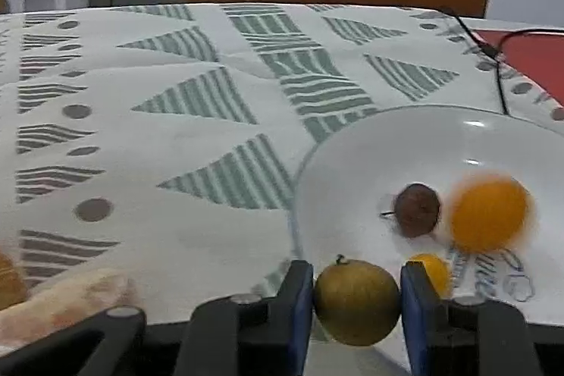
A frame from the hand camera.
i wonder if the large orange at (489, 211) is wider than 1.9 centimeters
Answer: yes
Straight-line distance, the large orange at (489, 211) to the small yellow-green fruit at (355, 293)? (in centimeters) Reply in plain English.
Answer: Going straight from the large orange at (489, 211) to the small yellow-green fruit at (355, 293) covers 15.1 centimeters.
When you look at this photo, can you tell me which of the two, the small yellow-green fruit at (355, 293) or the large orange at (489, 211), is positioned farther away from the camera that took it? Reply in plain English.
Answer: Comparing the large orange at (489, 211) and the small yellow-green fruit at (355, 293), the more distant object is the large orange.
